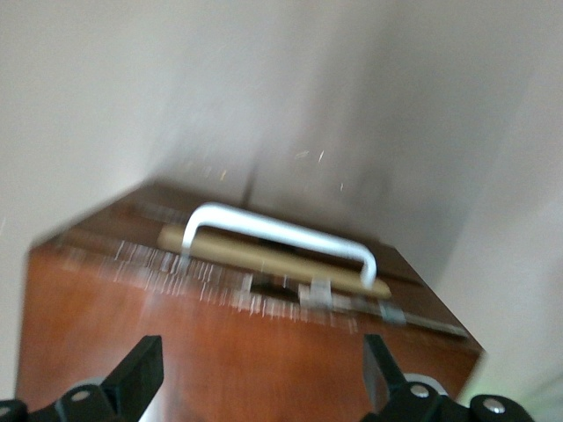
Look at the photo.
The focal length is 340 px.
**hey which is further back, pixel (423, 398) or pixel (216, 74)
Reply in plain English.**
Of pixel (423, 398) and pixel (216, 74), the more distant from the viewpoint is pixel (216, 74).

**Who is nearer to the camera, pixel (120, 45) or pixel (259, 371)? Reply in plain English.**
Between pixel (120, 45) and pixel (259, 371), the one that comes first in depth is pixel (259, 371).

**Find out if pixel (231, 149) is farther than 0.2m from the camera**
yes

